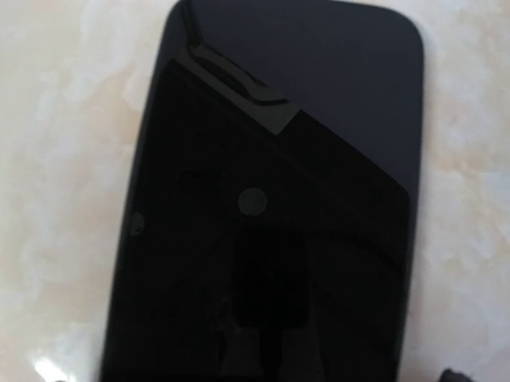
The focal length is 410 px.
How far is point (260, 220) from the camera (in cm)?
9.7
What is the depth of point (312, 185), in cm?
9.8
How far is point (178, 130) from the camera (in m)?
0.10
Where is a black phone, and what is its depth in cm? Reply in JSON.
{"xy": [263, 270], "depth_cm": 9.5}
